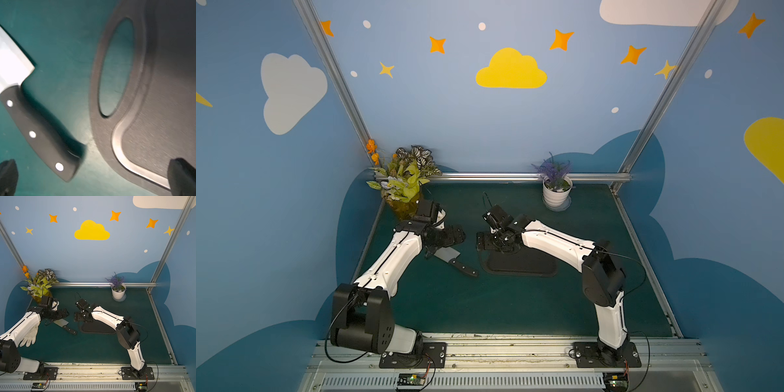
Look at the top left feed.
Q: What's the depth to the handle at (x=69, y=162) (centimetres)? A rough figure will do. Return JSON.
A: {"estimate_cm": 19}
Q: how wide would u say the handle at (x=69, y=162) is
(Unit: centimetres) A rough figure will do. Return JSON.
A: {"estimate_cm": 3}
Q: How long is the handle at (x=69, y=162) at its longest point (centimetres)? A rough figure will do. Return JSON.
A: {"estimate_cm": 13}
